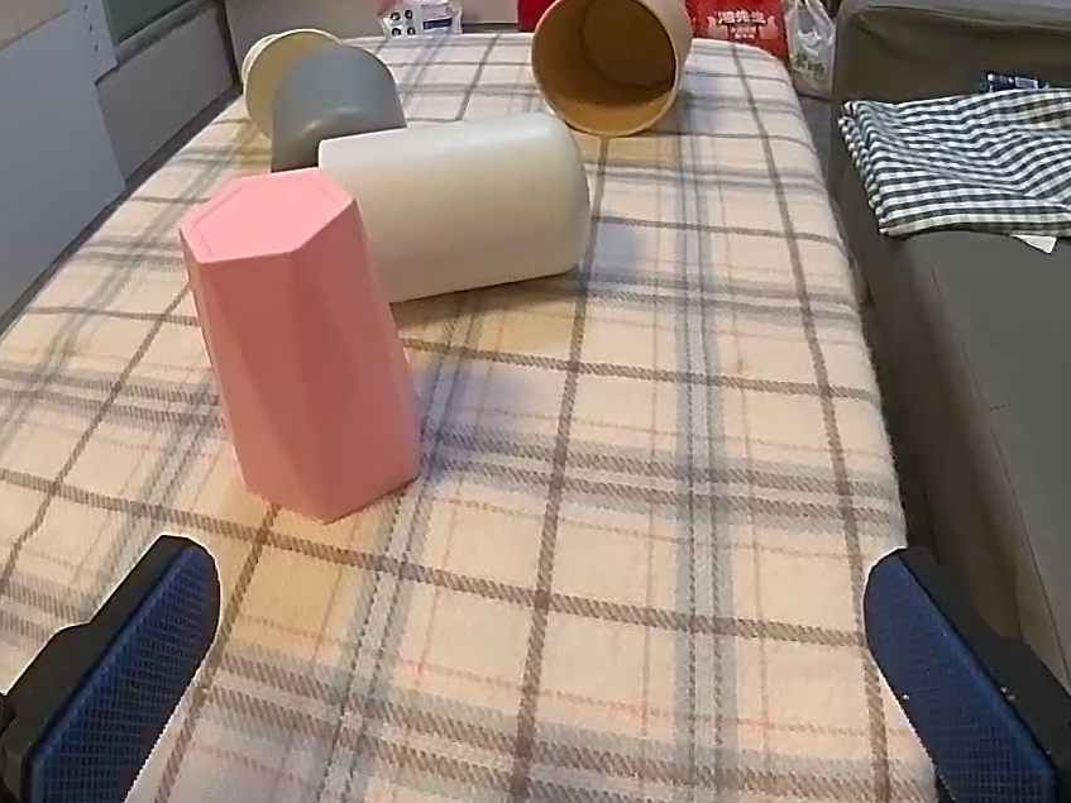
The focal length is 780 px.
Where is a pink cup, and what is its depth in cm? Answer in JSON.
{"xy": [295, 320], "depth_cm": 20.1}
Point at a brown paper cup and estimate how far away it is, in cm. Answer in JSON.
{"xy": [611, 52], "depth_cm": 49.5}
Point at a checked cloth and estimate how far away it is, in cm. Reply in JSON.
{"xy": [562, 720], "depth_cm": 18.5}
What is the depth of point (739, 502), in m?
0.239
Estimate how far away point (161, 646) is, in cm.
8.6
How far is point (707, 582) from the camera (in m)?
0.217
